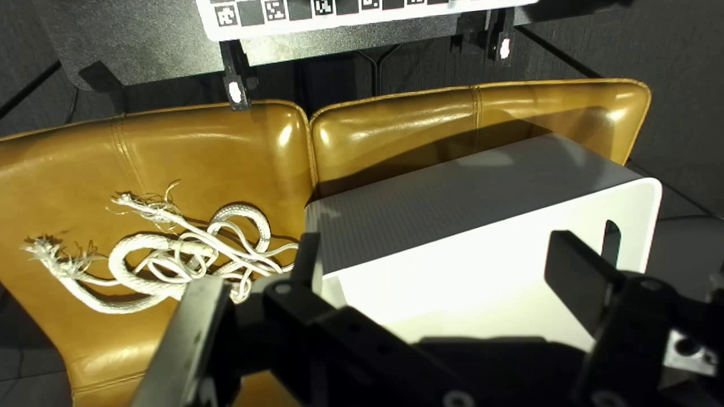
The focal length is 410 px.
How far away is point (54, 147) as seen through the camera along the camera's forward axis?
487mm

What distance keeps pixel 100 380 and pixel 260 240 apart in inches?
14.07

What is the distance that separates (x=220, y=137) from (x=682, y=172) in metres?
1.778

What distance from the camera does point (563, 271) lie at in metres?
0.151

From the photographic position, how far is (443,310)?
2.248 ft

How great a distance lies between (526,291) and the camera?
0.685m

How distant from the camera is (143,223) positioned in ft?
1.809

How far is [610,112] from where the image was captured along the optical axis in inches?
22.20

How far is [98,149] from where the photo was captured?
49.3 cm

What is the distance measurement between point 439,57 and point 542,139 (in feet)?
2.433

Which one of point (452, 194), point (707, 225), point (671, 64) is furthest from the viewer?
point (671, 64)

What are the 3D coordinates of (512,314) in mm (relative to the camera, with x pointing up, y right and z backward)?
(-178, 244, -668)

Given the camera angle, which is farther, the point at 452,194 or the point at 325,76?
the point at 325,76

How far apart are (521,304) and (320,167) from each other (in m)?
0.405

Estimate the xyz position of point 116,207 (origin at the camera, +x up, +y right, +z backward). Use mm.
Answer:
(-5, -314, -533)

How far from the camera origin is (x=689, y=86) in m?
1.404

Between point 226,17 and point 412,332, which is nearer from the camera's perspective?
point 226,17

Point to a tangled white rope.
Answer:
(197, 249)
